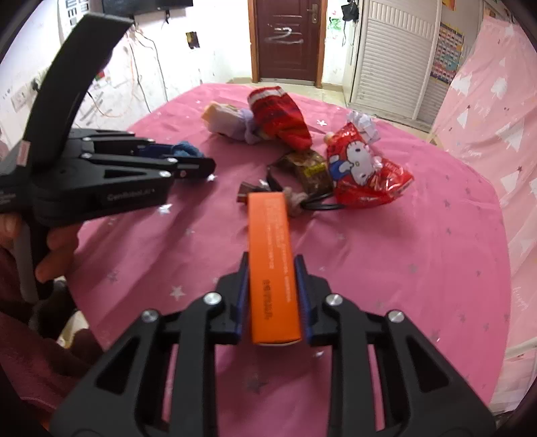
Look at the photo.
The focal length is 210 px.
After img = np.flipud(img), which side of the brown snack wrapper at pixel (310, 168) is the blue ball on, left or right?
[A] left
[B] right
[A]
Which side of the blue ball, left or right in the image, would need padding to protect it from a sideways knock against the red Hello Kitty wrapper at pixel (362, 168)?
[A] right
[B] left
[A]
